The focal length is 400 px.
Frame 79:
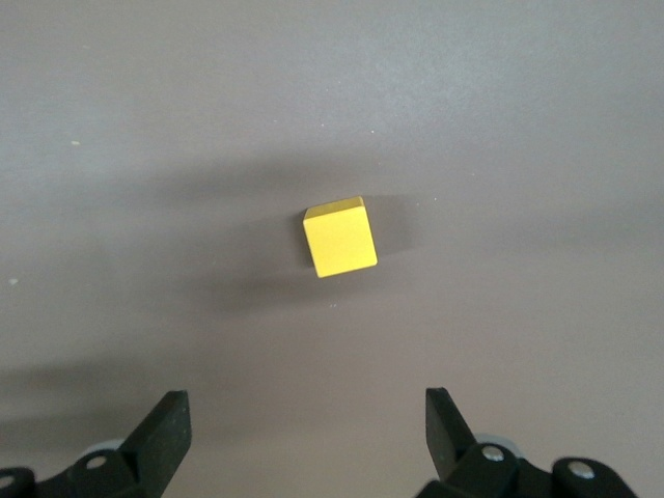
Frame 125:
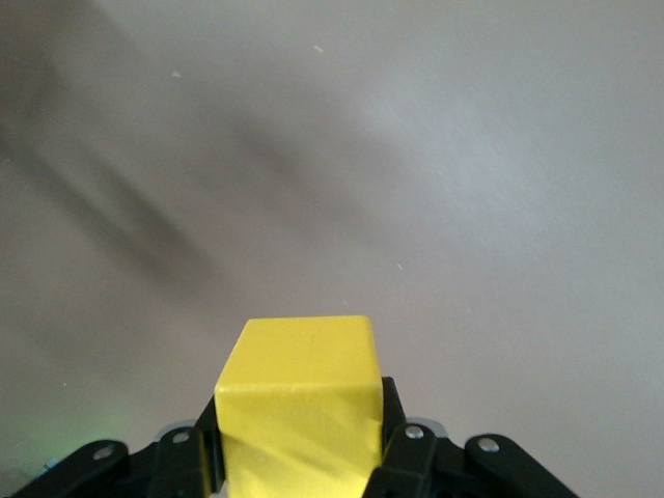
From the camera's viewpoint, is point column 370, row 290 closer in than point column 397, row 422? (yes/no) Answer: no
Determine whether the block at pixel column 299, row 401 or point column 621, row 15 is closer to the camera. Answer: the block at pixel column 299, row 401
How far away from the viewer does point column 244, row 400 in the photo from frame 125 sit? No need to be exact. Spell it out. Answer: twelve centimetres
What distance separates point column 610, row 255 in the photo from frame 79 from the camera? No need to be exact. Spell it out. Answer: thirty-seven centimetres
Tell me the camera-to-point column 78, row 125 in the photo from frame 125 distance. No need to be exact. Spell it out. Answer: forty-four centimetres
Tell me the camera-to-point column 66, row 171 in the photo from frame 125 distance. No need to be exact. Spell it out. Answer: forty-six centimetres
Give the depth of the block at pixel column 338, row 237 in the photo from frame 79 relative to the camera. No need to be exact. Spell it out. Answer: thirty-three centimetres
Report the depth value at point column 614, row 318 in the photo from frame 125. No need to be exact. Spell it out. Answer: forty-two centimetres
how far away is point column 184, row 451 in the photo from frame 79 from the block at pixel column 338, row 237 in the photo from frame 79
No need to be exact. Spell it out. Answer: twenty-one centimetres
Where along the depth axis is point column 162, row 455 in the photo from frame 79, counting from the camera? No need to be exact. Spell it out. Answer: thirteen centimetres
